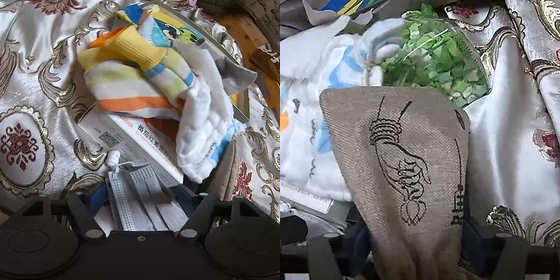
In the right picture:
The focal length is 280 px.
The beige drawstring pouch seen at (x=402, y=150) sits thirteen centimetres from the camera.
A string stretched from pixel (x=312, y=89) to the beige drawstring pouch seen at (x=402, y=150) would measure eight centimetres.
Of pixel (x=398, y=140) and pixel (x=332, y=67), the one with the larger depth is pixel (x=332, y=67).
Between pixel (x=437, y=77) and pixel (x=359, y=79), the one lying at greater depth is pixel (x=437, y=77).
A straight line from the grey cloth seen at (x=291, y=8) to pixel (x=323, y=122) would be eleven centimetres long.
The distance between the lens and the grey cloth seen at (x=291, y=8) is nineteen centimetres.
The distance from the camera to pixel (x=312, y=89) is seventeen centimetres.
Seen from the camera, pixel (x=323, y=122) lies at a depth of seventeen centimetres.
